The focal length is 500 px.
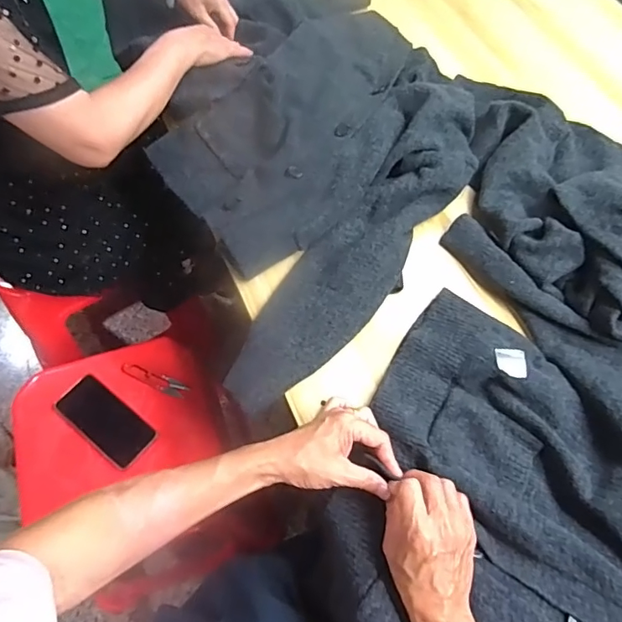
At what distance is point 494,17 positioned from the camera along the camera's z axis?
0.988m

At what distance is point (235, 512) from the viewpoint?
1.094 metres

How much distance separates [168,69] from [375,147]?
0.306 meters

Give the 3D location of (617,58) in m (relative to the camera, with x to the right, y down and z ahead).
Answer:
(0.672, -0.554, 1.090)

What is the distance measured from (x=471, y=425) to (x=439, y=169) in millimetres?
352

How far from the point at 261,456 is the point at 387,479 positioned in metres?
0.139

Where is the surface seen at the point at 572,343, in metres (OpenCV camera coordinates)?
(0.336, 0.041, 0.638)

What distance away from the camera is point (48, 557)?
395 millimetres

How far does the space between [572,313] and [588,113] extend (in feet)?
1.622

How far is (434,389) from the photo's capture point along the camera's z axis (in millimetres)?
602

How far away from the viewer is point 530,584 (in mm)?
506

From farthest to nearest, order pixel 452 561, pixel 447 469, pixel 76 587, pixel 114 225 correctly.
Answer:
pixel 114 225 > pixel 447 469 > pixel 452 561 > pixel 76 587

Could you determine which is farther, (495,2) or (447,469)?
(495,2)

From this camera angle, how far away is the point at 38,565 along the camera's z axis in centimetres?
38.1

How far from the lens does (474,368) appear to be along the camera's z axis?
599mm

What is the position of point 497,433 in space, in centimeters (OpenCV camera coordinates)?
(21.5, 14.2, 57.4)

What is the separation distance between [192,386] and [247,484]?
0.372 metres

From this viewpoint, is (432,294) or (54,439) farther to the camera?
(54,439)

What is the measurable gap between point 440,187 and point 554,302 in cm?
21.8

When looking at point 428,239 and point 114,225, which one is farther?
point 114,225

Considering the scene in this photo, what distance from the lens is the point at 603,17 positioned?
3.561ft

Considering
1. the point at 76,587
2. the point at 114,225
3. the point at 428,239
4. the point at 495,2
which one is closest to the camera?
the point at 76,587

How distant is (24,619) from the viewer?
0.335 m
